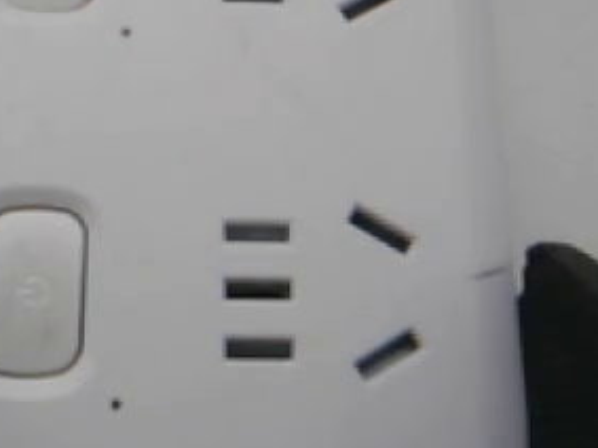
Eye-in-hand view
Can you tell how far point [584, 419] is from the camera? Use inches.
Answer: 4.4 in
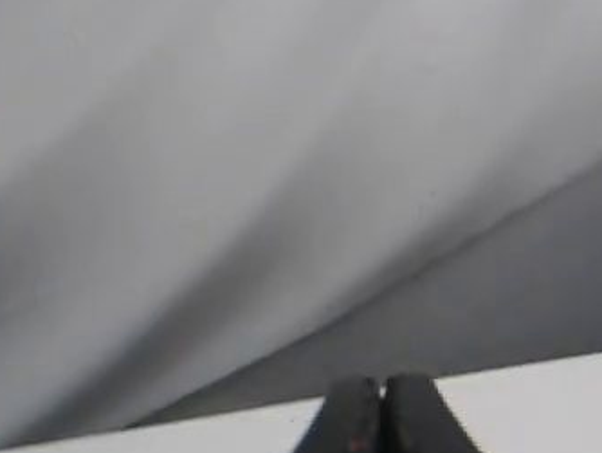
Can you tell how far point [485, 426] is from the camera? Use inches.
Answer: 25.5 in
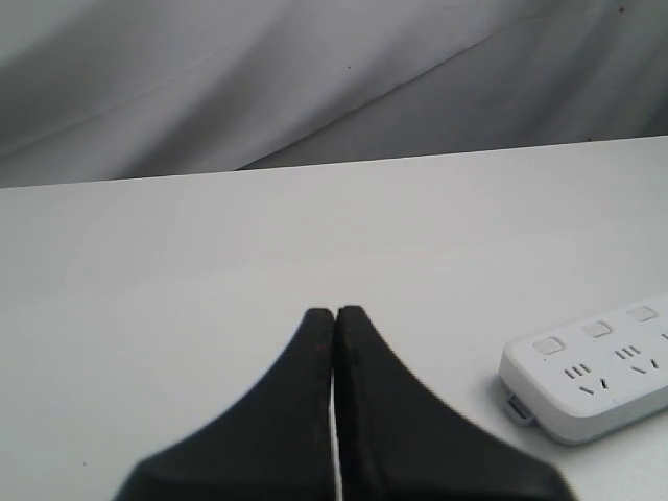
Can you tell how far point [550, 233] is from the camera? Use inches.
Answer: 19.7 in
